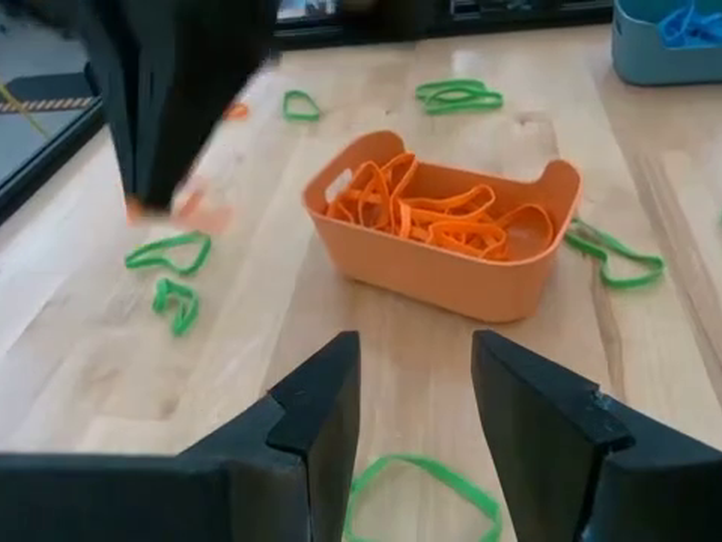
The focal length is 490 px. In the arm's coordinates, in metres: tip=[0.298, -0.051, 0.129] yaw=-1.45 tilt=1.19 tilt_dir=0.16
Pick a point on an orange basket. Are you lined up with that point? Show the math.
Orange basket: at (482, 288)
Going straight down, the gripper lands: below the image
Offset right in the image ≈ 0.038 m
Offset up in the image ≈ 0.114 m
Image right, in the arm's axes = (cos(yaw), sin(yaw)) = (cos(-1.45), sin(-1.45)) = (0.121, -0.993)
Image up, in the arm's axes = (-sin(yaw), cos(yaw)) = (0.993, 0.121)
Move = offset right × image right + offset up × image up = 0.038 × (0.121, -0.993) + 0.114 × (0.993, 0.121) = (0.118, -0.024) m
Goal = tip + move = (0.298, -0.051) + (0.118, -0.024) = (0.416, -0.075) m
Distance to move = √(0.118² + (-0.024)²) = 0.120 m
Lined up (within 0.02 m)? 0.120 ≥ 0.02, so no
